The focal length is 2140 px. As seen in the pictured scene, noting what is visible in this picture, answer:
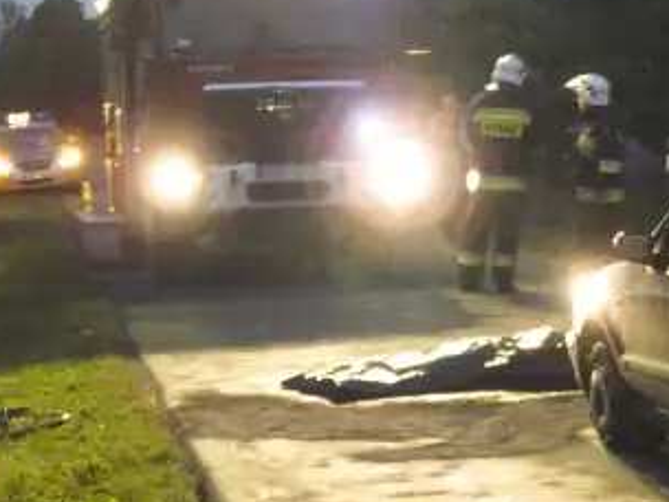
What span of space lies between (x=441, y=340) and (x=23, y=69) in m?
62.2

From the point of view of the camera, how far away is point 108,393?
467 inches

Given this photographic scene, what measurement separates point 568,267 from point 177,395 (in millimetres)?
7556

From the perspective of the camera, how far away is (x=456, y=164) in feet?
65.9

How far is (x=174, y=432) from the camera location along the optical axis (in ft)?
34.9

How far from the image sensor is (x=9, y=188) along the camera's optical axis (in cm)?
3986

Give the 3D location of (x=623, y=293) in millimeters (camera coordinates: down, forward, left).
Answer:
(189, 9378, -1275)

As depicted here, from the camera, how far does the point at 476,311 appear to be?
50.9 ft

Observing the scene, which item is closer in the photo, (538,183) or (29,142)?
(538,183)

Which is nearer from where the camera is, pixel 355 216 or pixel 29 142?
pixel 355 216

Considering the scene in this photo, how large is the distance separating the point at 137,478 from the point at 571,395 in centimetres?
307

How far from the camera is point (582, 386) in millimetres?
10186

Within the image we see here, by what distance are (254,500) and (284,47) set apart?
31.5 feet

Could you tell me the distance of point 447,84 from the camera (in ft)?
65.6

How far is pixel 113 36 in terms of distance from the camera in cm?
2054

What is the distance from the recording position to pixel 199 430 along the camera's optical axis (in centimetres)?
1064

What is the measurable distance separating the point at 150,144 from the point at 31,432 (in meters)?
7.67

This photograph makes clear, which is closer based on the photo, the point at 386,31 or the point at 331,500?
the point at 331,500

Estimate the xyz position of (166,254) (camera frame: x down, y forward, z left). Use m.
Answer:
(0.03, 18.44, 1.45)

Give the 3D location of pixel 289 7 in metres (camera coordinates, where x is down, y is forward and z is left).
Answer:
(-2.08, 18.22, 0.39)

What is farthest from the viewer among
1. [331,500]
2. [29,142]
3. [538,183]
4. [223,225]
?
[29,142]

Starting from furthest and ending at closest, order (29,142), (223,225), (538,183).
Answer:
(29,142), (538,183), (223,225)

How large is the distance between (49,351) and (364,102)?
480 centimetres
